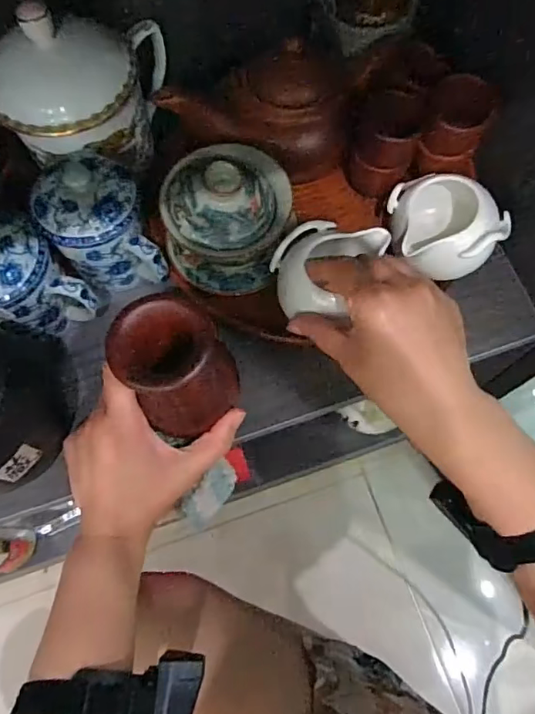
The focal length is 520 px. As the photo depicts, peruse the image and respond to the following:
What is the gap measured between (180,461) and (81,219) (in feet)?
0.616

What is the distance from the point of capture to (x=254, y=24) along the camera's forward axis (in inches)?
18.28

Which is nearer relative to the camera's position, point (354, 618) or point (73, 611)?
point (73, 611)

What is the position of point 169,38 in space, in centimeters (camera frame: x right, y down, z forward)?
(-8.4, -27.6, 45.7)

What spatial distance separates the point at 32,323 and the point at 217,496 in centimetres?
19.9

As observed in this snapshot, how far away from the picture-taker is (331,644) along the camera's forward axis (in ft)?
1.638

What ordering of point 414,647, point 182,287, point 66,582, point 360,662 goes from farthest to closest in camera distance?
point 414,647, point 360,662, point 182,287, point 66,582

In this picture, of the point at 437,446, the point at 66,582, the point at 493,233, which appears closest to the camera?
the point at 437,446

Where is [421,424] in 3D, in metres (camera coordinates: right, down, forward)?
(0.093, 0.041, 0.316)

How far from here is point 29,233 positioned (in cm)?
38.1

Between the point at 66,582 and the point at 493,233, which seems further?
the point at 493,233

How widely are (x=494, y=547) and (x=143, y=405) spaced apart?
0.257m

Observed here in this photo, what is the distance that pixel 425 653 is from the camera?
785mm

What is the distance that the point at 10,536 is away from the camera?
0.704 meters

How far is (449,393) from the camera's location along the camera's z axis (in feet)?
1.022

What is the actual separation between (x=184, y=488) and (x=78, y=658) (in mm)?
123

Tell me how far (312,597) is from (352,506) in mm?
153

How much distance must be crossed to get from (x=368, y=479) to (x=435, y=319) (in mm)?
583

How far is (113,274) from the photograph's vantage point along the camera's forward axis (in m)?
0.448

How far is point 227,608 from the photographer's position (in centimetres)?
49.0

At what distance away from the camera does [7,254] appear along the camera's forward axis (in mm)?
366

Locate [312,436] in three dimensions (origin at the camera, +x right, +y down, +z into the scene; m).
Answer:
(0.067, 0.118, 0.769)

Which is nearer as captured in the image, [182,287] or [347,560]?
[182,287]
